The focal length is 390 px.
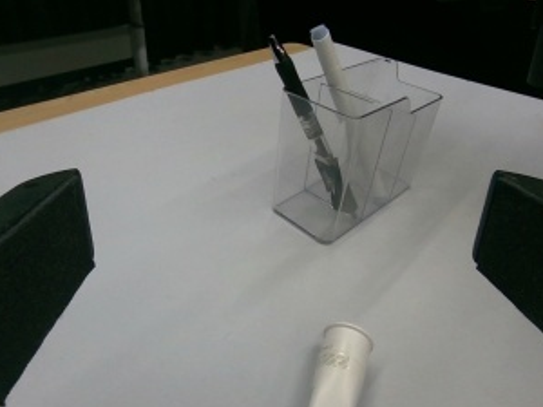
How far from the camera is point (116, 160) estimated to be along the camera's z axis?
0.366 metres

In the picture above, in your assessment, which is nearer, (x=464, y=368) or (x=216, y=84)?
(x=464, y=368)

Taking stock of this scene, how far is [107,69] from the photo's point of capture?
204.2 centimetres

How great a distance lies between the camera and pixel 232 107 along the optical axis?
479 millimetres

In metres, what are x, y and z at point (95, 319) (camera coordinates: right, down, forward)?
(-0.104, 0.068, 0.227)

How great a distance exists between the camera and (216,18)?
2634mm

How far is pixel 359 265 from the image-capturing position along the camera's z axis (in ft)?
0.919

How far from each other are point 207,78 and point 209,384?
446mm

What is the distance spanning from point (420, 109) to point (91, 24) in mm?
1937

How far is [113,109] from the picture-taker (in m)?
0.453

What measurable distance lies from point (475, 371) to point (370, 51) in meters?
1.101

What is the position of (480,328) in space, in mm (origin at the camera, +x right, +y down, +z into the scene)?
(127, 76, 244)

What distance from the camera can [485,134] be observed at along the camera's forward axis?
463mm

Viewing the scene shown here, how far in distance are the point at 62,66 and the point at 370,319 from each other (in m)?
1.828

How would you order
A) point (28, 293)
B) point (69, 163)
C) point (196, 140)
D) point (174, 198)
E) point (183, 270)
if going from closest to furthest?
1. point (28, 293)
2. point (183, 270)
3. point (174, 198)
4. point (69, 163)
5. point (196, 140)

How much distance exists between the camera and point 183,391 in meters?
0.197

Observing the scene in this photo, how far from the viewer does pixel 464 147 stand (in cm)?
43.6

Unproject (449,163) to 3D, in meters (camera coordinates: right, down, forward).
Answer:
(0.180, -0.041, 0.405)

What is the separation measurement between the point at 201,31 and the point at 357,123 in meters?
2.671

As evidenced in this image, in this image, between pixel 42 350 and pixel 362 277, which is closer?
pixel 42 350

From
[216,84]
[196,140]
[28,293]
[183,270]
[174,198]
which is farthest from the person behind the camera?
[216,84]

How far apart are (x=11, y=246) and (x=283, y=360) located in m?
0.184

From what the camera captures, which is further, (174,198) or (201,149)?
(201,149)
